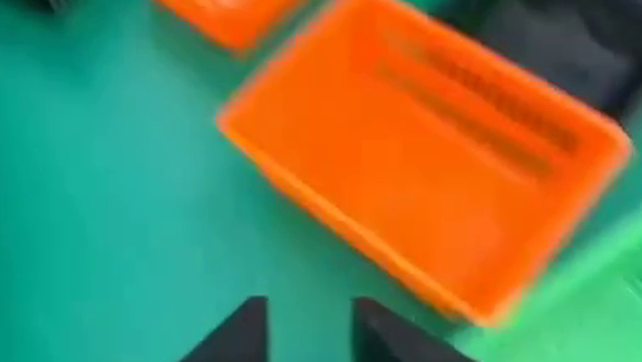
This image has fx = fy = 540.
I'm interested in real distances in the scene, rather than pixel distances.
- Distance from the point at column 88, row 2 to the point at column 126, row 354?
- approximately 24.5 centimeters
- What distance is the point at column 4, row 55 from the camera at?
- approximately 34.8 centimeters
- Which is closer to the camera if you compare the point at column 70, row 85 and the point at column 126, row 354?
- the point at column 126, row 354
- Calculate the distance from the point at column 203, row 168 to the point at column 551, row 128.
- approximately 18.4 centimeters
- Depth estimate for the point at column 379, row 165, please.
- approximately 31.3 centimeters
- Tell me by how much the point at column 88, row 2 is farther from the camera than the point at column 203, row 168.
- approximately 5.5 centimeters
